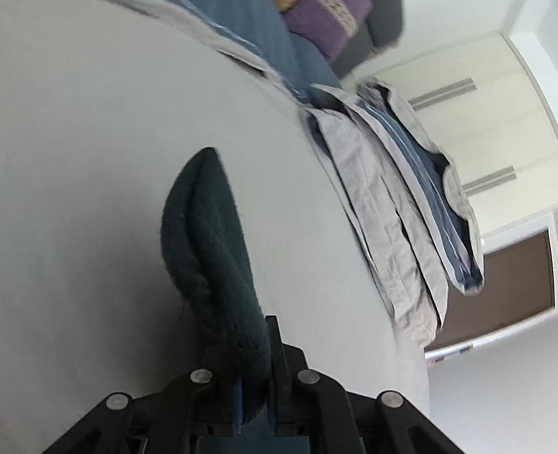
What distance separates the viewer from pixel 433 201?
673mm

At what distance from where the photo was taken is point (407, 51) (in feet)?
6.509

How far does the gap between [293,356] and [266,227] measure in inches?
8.81

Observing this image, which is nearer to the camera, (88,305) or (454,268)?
(88,305)

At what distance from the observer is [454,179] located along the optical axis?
726mm

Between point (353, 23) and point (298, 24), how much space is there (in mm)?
270

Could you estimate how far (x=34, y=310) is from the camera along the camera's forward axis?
88 mm

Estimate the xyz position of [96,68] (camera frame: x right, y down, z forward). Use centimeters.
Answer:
(-15.4, -14.6, 17.6)

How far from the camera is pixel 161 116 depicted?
0.224m

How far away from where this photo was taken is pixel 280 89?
590 millimetres

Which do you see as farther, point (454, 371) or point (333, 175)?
point (454, 371)

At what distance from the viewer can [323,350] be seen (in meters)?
0.318

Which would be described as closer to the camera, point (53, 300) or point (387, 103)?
point (53, 300)

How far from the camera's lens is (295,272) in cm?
32.6

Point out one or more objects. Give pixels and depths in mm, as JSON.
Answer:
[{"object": "sheet", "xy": [26, 165], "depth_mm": 109}]

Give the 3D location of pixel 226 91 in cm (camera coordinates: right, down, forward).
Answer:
(-6.8, -19.1, 35.3)

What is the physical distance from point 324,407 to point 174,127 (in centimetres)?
24.5

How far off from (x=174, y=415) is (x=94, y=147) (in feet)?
0.579
